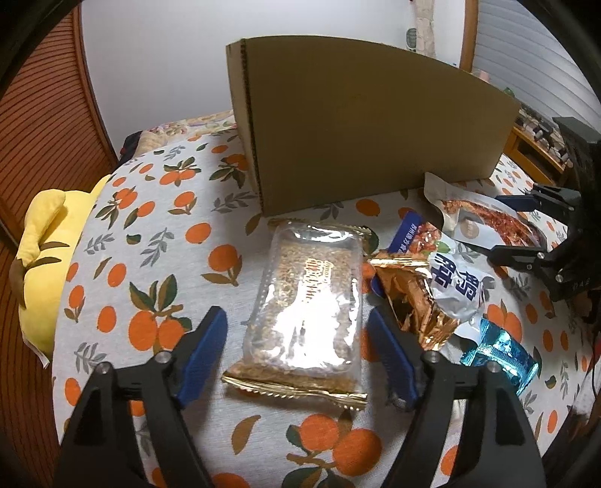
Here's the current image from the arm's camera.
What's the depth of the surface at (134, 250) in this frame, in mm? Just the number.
150
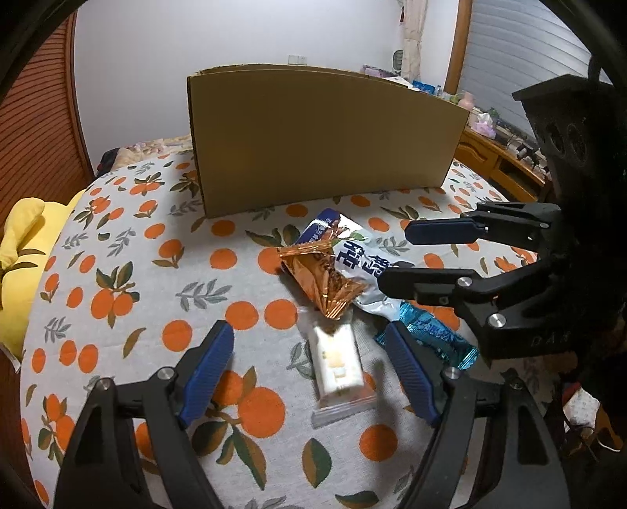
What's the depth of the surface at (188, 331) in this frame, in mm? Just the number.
126
